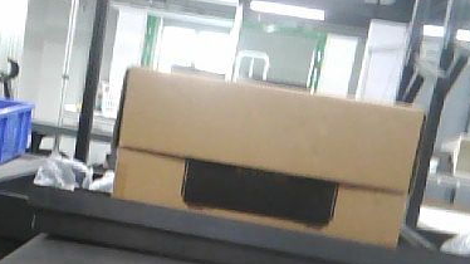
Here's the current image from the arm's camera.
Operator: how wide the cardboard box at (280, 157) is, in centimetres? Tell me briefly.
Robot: I'd estimate 21.8 cm.
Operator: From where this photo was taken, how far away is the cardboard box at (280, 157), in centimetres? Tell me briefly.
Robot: I'd estimate 97.5 cm.
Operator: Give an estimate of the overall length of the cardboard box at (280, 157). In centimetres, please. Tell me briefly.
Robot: That's around 46.3 cm.
